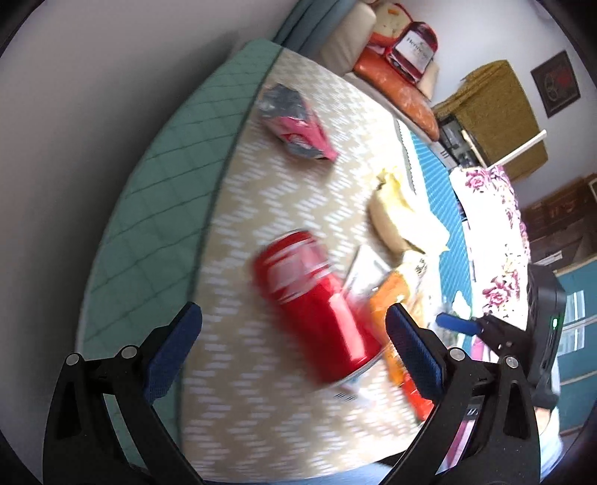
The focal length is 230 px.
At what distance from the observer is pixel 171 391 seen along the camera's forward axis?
0.402ft

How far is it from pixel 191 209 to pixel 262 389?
15.6 centimetres

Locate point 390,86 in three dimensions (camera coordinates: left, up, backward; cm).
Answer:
(-48.8, 77.4, -86.4)

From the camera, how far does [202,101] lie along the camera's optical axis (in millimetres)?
209

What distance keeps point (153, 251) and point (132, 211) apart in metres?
0.039

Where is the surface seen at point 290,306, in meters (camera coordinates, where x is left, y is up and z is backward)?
(0.001, -0.042, -0.147)

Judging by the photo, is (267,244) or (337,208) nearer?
(267,244)

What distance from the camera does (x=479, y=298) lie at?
1.808 feet

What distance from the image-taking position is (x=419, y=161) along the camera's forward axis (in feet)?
1.396

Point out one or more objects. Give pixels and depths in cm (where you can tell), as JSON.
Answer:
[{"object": "beige patterned cloth", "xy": [284, 194], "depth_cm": 22.0}, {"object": "red soda can", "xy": [317, 302], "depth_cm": 14.3}, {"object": "boxed bottle", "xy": [410, 49]}]

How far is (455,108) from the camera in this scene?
1.170 meters

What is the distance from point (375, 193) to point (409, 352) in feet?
0.716

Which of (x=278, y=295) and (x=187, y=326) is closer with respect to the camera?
(x=187, y=326)

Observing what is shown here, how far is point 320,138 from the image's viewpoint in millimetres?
221

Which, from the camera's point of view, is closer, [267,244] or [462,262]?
[267,244]

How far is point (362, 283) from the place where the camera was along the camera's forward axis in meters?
0.204

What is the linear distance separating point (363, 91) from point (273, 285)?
1154mm

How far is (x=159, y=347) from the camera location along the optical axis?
66mm
